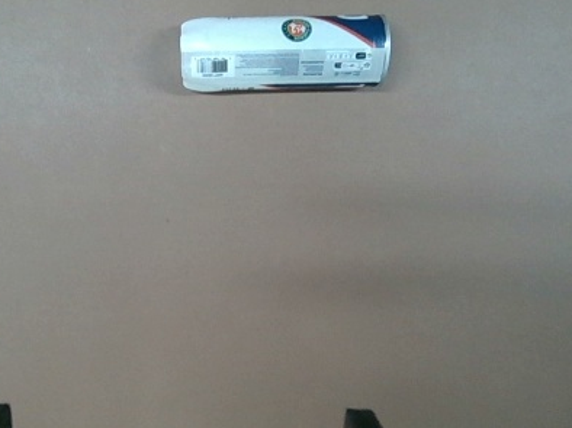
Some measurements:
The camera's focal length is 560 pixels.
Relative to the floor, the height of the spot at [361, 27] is 2.6 inches.
